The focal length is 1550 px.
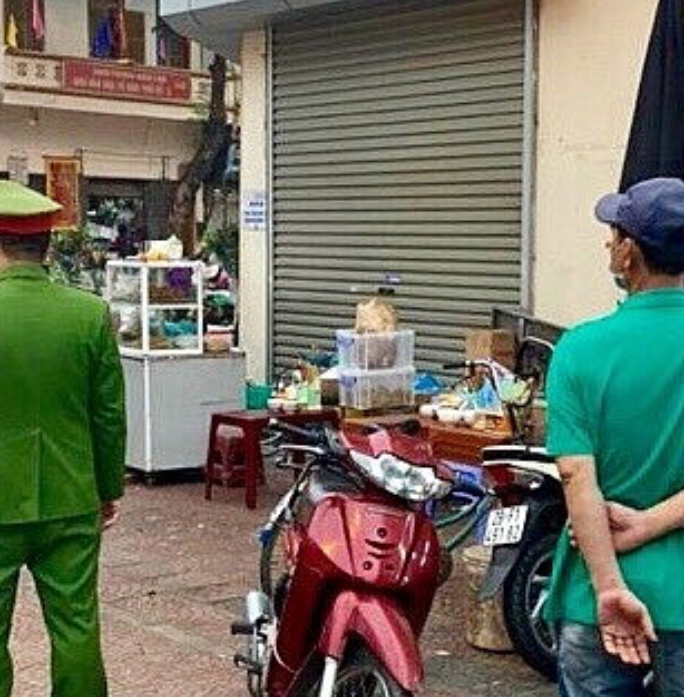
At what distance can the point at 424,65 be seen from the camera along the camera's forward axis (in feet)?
35.5

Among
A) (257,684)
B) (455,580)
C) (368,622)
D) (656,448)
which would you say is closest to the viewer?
(656,448)

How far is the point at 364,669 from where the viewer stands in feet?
13.9

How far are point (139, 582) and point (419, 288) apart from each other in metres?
3.95

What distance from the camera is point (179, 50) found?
34.8 m

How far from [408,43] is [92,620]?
22.9 feet

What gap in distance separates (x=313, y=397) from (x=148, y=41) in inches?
1018

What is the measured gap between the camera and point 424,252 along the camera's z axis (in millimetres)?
10921

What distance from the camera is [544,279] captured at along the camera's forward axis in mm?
9949

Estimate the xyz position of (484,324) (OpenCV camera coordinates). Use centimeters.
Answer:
(96, -16, 1046)

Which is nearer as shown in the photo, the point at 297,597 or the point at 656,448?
the point at 656,448

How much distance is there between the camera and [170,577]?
7765 millimetres

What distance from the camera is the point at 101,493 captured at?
4849 mm

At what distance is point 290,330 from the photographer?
12391 millimetres

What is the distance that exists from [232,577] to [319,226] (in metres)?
4.71

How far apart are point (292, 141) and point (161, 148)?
22.6 m

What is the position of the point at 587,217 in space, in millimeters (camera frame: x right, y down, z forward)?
(1522, -814, 9649)

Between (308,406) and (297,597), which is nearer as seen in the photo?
(297,597)

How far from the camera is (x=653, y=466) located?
3371mm

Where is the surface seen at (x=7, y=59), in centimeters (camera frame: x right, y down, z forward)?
(-656, -567, 3130)

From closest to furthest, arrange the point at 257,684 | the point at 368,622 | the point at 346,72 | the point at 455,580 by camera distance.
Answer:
the point at 368,622, the point at 257,684, the point at 455,580, the point at 346,72

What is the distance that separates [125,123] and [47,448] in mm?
29641

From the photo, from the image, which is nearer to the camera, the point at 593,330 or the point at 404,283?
the point at 593,330
